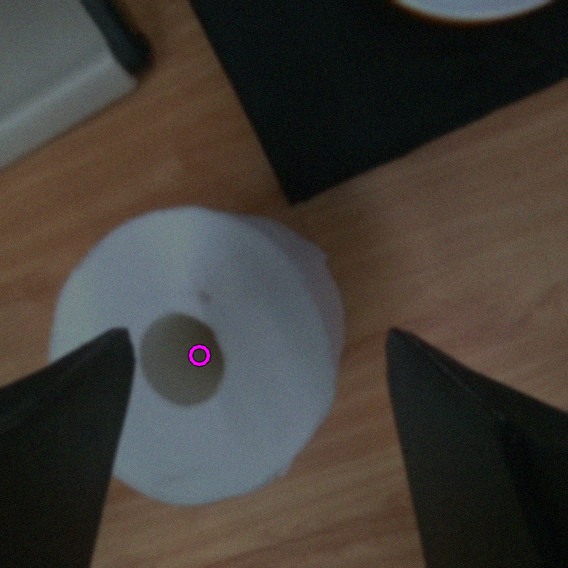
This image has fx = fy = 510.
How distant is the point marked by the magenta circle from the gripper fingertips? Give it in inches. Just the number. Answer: 2
